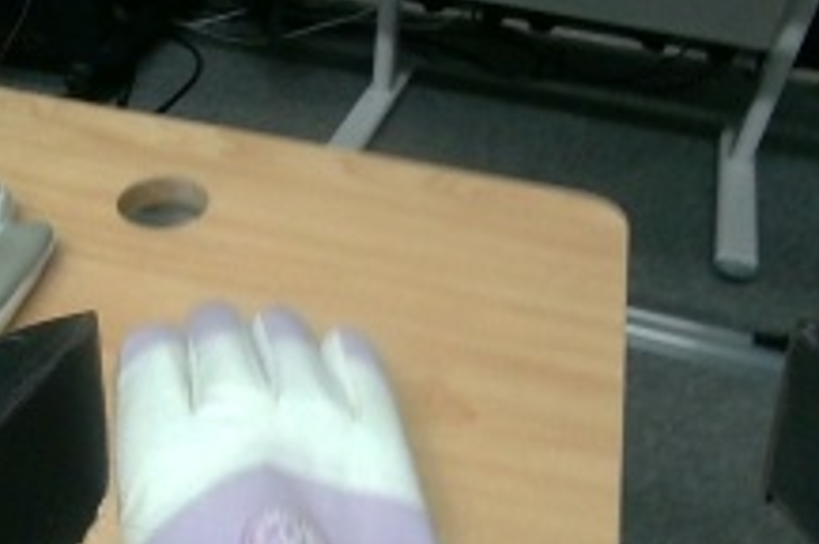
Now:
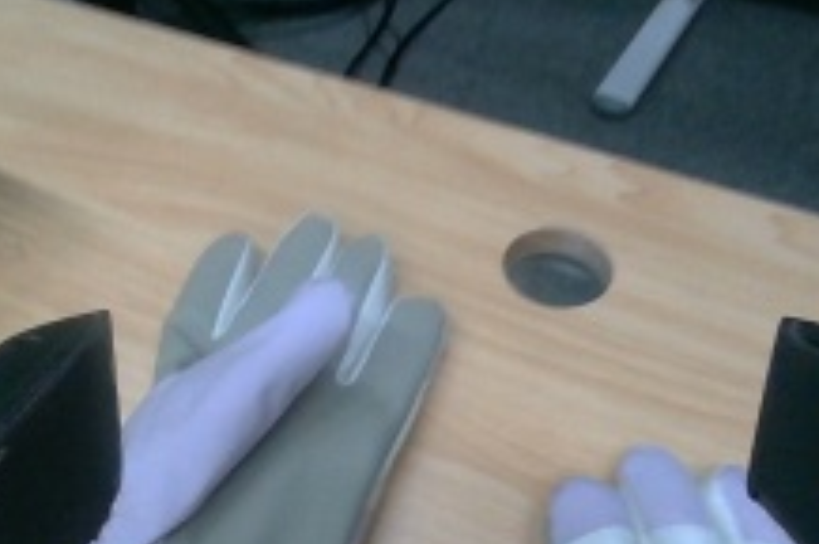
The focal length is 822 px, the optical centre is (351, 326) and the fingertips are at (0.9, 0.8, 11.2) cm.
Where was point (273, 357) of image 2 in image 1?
out of view
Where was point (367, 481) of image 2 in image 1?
out of view
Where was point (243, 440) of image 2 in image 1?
out of view
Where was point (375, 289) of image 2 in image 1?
out of view
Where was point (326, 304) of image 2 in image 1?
out of view
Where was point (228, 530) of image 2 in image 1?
out of view
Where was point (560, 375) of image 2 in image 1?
[156, 273]
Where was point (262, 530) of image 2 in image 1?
out of view
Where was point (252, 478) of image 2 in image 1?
out of view
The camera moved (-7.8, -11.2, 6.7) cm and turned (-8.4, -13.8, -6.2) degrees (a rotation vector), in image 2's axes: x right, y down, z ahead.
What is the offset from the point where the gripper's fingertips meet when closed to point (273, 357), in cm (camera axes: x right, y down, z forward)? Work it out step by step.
In image 1: out of view, so can't triangulate
Depth ≈ 28.3 cm
Right of the camera = (x − centre x) × depth ÷ focal length = (273 − 351) × 28.3 ÷ 822 = -2.7 cm
Down from the camera = (y − centre y) × depth ÷ focal length = (357 − 326) × 28.3 ÷ 822 = 1.1 cm
Offset = (right, down, depth) − fingertips = (-2.7, 1.1, 28.3) − (0.9, 0.8, 11.2) = (-3.6, 0.3, 17.1) cm
If I closed now, would that point be between the fingertips? no
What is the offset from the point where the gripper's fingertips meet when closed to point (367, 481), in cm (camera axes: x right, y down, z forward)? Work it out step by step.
In image 1: out of view, so can't triangulate
Depth ≈ 28.9 cm
Right of the camera = (x − centre x) × depth ÷ focal length = (367 − 351) × 28.9 ÷ 822 = 0.6 cm
Down from the camera = (y − centre y) × depth ÷ focal length = (481 − 326) × 28.9 ÷ 822 = 5.4 cm
Offset = (right, down, depth) − fingertips = (0.6, 5.4, 28.9) − (0.9, 0.8, 11.2) = (-0.3, 4.6, 17.7) cm
If I closed now, would that point be between the fingertips? no
